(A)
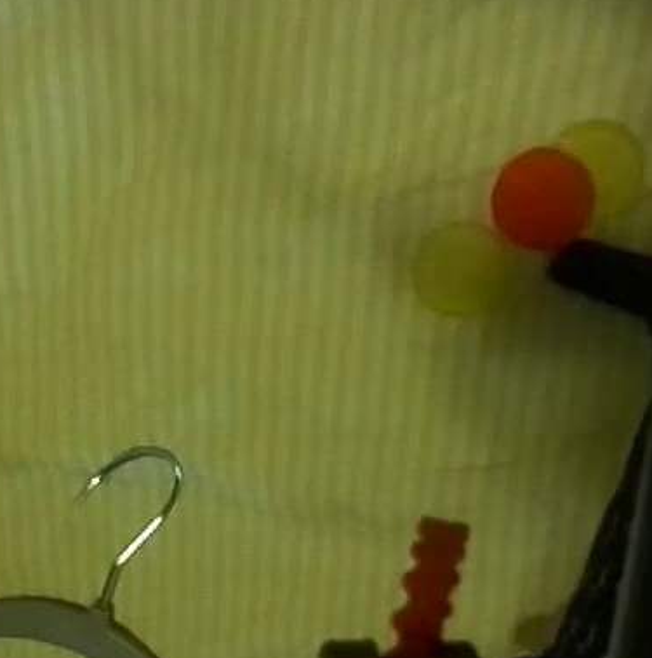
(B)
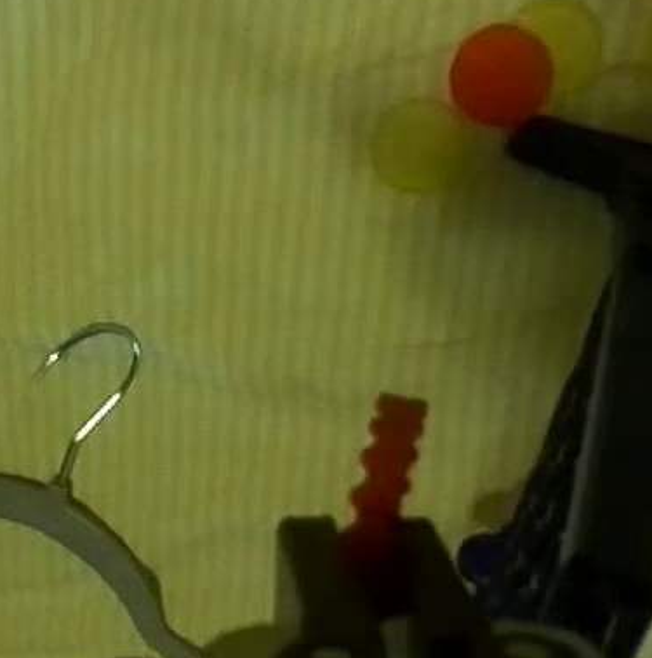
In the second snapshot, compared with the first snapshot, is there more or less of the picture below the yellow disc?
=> more
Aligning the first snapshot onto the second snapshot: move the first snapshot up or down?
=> up
